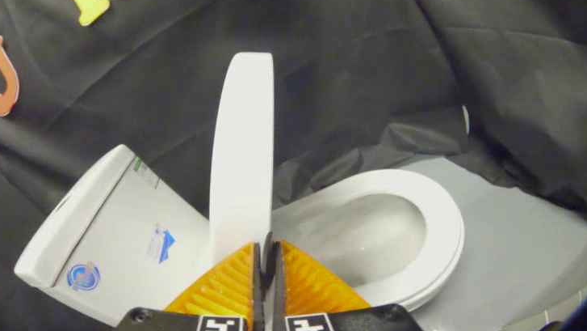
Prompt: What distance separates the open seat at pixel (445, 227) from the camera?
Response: about 35.1 centimetres

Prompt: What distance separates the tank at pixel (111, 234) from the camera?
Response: about 31.5 centimetres

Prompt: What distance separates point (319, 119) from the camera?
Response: about 100.9 centimetres

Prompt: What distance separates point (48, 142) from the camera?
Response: about 69.9 centimetres

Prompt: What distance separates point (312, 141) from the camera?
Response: about 106.6 centimetres

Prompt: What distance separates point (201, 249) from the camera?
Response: about 48.9 centimetres

